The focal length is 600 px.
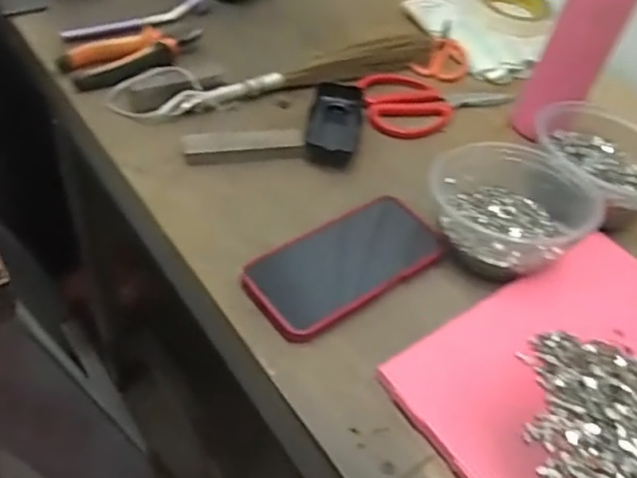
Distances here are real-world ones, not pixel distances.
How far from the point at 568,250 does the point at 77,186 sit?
0.622m

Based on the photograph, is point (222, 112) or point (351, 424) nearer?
point (351, 424)

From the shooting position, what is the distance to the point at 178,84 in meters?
0.588

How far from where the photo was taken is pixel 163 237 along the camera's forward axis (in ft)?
1.664

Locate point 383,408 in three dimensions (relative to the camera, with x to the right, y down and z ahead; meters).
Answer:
(0.045, 0.117, 0.416)

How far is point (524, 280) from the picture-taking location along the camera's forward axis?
1.625ft

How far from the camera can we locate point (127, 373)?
3.406 ft

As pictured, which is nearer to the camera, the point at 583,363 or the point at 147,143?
the point at 583,363

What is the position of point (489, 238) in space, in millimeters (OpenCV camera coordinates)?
(141, -1, 499)

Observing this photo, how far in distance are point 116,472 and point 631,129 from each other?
747 mm

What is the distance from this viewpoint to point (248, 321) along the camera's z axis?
447mm

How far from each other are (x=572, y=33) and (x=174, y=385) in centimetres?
79.2

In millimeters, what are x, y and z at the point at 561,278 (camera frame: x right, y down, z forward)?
(201, 32, 500)

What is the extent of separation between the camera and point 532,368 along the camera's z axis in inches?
17.15

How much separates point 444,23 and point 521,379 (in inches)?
19.84

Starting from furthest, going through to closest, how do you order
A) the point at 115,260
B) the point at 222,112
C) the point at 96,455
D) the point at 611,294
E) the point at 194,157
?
the point at 115,260
the point at 96,455
the point at 222,112
the point at 194,157
the point at 611,294

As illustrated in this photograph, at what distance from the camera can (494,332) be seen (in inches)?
17.86

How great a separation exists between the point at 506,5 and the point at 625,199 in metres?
0.368

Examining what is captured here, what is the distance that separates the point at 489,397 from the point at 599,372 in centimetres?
8.6

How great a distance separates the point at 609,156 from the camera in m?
0.595

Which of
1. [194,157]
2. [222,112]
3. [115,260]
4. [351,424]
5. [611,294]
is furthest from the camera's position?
[115,260]

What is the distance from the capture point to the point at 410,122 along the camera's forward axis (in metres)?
0.641

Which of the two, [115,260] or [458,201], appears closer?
[458,201]
